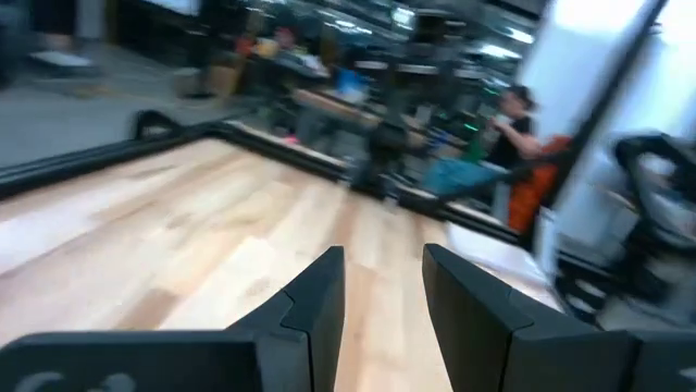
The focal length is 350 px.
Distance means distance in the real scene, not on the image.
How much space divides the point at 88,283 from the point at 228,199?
0.807ft

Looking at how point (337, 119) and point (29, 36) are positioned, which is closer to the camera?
point (337, 119)

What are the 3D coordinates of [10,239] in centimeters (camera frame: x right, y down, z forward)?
(-31.5, 3.7, 32.2)

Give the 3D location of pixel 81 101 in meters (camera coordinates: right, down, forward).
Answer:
(-2.343, -0.842, 3.015)

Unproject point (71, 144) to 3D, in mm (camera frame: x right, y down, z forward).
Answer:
(-1839, -360, 2284)

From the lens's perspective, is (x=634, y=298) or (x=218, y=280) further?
(x=634, y=298)

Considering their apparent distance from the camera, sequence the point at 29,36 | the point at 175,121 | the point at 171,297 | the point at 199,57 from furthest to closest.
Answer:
the point at 199,57, the point at 29,36, the point at 175,121, the point at 171,297

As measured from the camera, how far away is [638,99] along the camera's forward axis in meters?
3.238

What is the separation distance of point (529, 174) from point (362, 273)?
0.462 meters

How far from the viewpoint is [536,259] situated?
70.4 centimetres

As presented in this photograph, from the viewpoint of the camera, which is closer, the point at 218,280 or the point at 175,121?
the point at 218,280

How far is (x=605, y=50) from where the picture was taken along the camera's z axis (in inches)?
142.63

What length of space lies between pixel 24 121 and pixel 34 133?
0.221m

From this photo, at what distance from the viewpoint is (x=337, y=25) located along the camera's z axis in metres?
4.269

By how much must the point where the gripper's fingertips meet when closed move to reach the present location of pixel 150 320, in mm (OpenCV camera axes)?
(-179, 83, 184)

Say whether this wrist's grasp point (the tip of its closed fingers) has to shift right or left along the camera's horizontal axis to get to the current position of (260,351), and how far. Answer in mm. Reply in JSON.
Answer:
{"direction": "left", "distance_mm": 20}

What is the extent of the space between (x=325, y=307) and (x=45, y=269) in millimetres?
352

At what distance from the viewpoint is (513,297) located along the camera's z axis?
7.0 centimetres

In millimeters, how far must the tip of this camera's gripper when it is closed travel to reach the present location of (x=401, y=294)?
370

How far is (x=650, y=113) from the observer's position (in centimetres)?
319.6

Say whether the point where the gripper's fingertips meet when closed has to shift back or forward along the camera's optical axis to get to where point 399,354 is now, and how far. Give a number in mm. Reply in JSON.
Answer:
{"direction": "forward", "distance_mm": 248}

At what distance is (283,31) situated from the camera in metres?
4.299

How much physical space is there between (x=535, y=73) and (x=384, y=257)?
4.311m

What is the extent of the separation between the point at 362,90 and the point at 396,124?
6.112 feet

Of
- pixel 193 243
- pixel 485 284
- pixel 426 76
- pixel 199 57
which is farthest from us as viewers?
pixel 199 57

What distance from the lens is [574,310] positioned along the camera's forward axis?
2.590 feet

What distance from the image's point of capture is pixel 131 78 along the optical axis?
4.119 m
